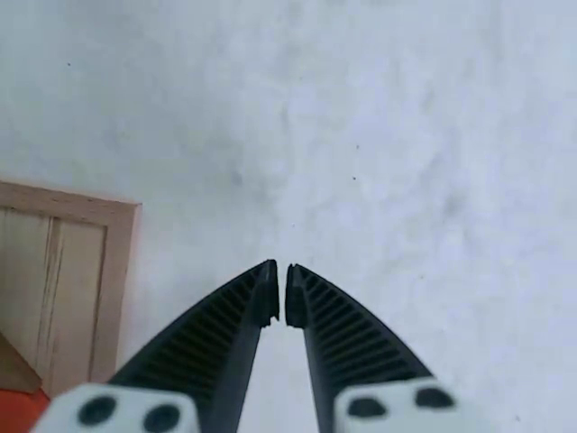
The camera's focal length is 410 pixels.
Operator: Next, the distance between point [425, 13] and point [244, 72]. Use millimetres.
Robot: 72 millimetres.
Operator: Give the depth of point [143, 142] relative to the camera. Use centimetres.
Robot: 15.8 centimetres.
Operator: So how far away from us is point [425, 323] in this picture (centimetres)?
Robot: 16.8 centimetres.
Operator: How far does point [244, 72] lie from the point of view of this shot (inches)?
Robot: 6.1 inches.
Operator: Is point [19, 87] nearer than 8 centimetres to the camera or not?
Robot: No.
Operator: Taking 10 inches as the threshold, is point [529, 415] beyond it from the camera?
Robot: No.
